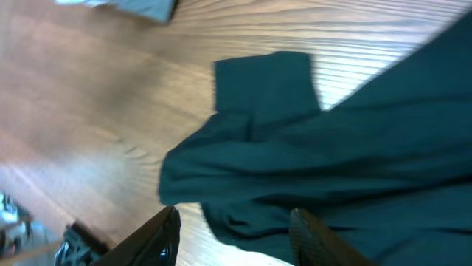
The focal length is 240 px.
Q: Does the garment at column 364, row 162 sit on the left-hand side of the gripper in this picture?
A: No
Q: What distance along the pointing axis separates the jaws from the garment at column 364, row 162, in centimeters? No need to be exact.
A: 17 cm
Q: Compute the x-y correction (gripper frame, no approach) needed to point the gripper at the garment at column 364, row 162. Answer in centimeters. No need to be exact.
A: 15 cm right, then 8 cm down
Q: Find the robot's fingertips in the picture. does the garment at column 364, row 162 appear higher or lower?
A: Higher
